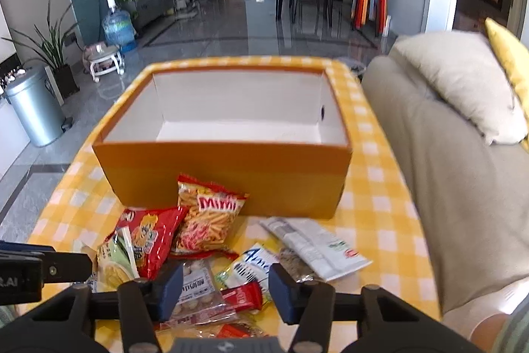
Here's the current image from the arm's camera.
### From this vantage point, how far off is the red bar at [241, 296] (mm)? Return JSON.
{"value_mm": 267}

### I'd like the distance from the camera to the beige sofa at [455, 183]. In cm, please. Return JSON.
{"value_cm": 40.9}

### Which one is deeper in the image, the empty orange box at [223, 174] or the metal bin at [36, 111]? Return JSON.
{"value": "metal bin"}

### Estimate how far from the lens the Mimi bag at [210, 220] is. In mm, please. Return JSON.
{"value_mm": 293}

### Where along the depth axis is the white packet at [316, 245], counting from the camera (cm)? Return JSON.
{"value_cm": 27.8}

